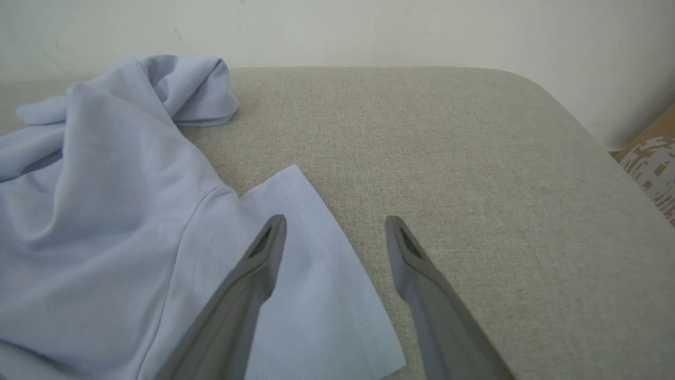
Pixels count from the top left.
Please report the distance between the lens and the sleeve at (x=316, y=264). roughly 152 millimetres
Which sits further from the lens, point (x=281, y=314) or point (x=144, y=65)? point (x=144, y=65)
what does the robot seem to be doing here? it looks like it's getting ready to handle or fold a piece of clothing.
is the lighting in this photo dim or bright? dim
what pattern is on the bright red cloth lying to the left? the cloth on the left isn't red or patterned, it's a plain light blue.
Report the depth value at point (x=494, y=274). roughly 165 millimetres
